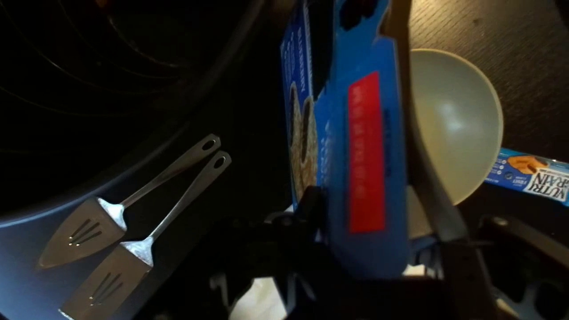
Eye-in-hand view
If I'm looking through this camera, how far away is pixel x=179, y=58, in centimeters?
Maybe 35.3 centimeters.
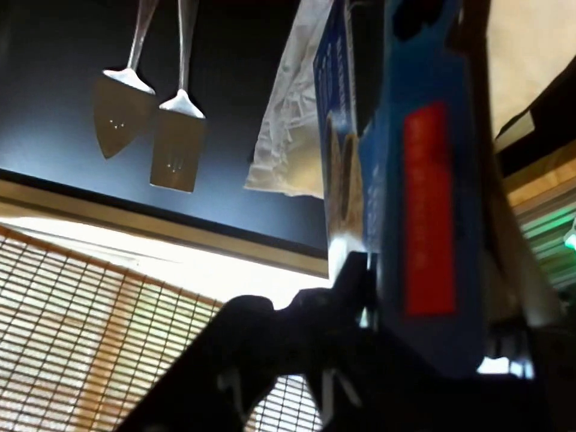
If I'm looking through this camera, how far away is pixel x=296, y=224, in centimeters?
Maybe 68.5 centimeters.
